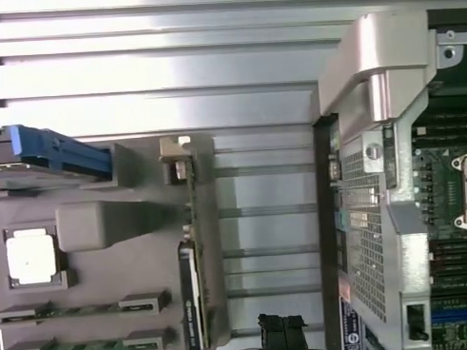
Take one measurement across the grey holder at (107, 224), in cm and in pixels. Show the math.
Actual span ≈ 2.6 cm
Edges: (117, 201), (121, 240)
Apparent span = √((121 - 117)² + (240 - 201)²) = 39 px
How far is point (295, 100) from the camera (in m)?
0.367
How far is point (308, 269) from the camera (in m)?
0.374
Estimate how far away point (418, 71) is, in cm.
20.3
